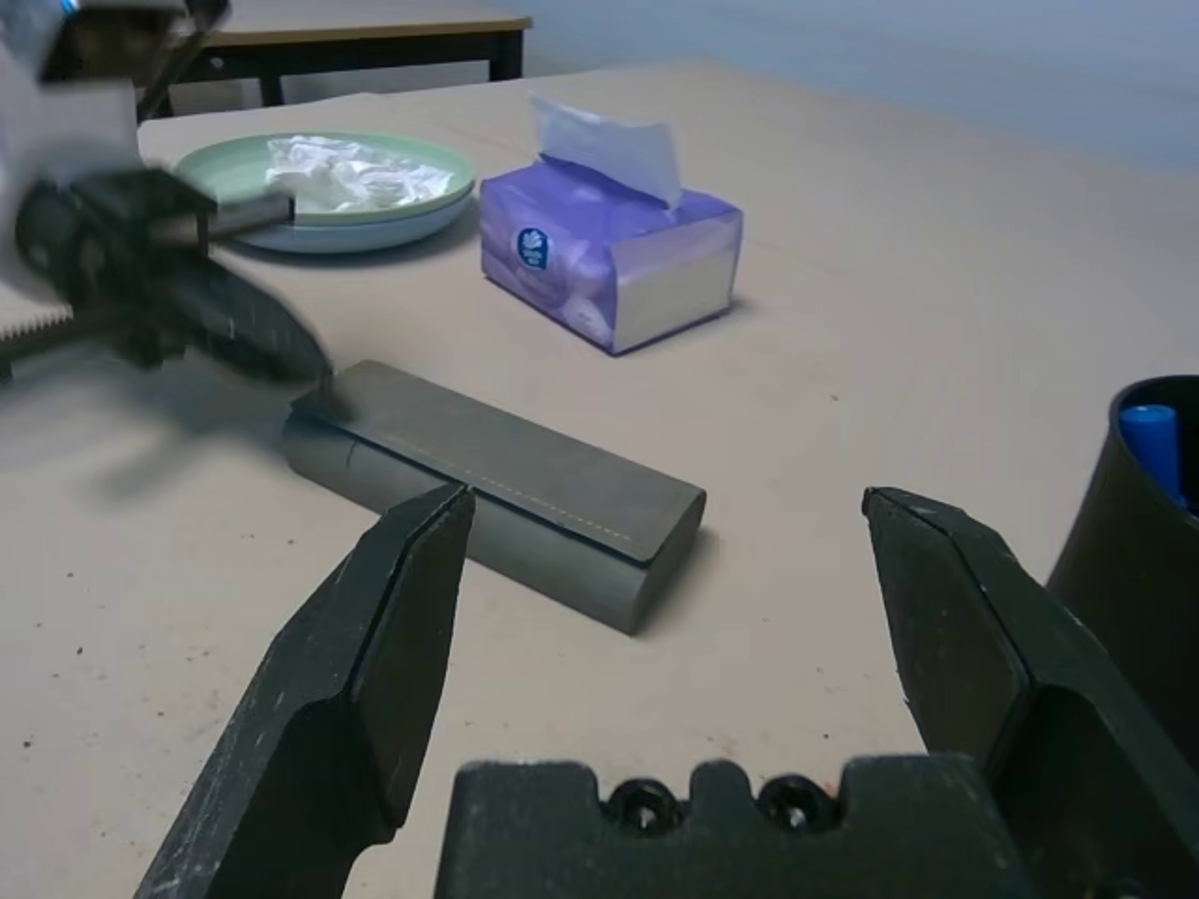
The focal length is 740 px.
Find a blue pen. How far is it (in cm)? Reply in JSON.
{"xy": [1147, 426], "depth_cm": 15.4}
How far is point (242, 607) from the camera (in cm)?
22.8
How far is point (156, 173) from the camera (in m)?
0.272
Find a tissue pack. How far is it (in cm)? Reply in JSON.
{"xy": [622, 263], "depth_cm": 35.7}
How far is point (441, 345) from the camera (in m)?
0.373
